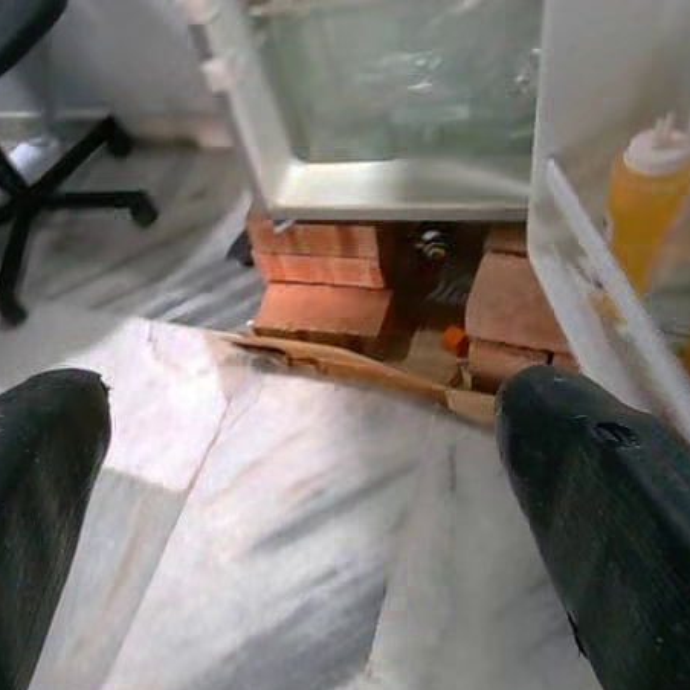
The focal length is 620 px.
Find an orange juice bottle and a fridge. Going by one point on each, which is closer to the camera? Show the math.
Orange juice bottle: at (652, 176), depth ≈ 45.0 cm
Fridge: at (377, 110), depth ≈ 78.1 cm
Comparison: 45.0 < 78.1
Answer: orange juice bottle
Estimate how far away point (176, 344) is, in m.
1.087
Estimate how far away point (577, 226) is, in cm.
48.7
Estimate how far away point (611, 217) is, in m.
0.491
